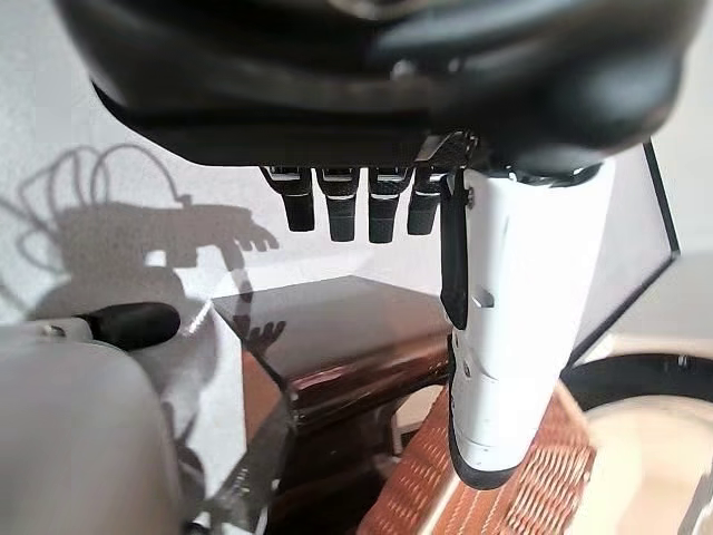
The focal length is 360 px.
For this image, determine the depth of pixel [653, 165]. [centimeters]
Roughly 132.5 centimeters
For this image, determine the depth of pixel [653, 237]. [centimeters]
Roughly 133.1 centimeters
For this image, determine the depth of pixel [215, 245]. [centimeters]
Roughly 55.9 centimeters
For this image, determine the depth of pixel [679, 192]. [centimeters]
Roughly 131.7 centimeters
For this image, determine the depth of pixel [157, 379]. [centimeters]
Roughly 50.9 centimeters
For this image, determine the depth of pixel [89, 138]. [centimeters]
Roughly 49.3 centimeters
